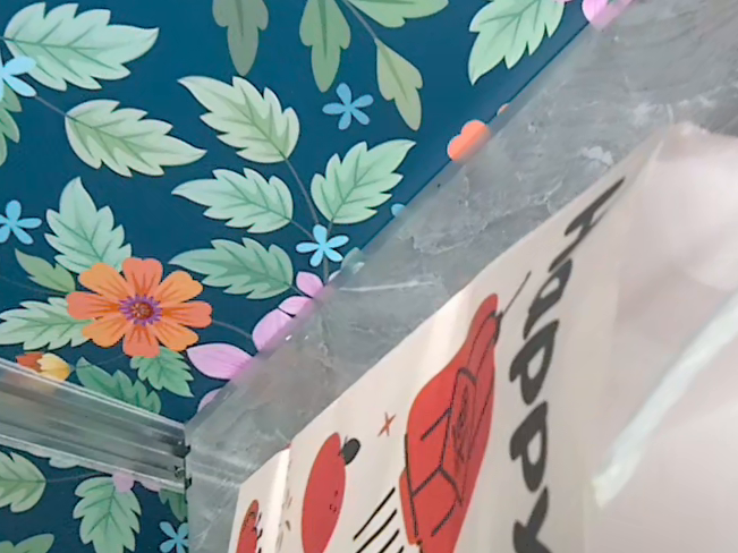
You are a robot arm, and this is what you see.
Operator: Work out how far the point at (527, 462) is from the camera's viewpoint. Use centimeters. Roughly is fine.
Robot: Around 11 cm.
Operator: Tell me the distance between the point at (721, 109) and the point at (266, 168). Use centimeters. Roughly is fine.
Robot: Around 29 cm.
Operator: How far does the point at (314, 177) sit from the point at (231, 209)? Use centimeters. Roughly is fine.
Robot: Around 6 cm.
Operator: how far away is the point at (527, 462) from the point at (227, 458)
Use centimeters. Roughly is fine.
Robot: Around 48 cm.
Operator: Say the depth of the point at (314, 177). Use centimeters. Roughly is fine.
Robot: Around 54 cm.
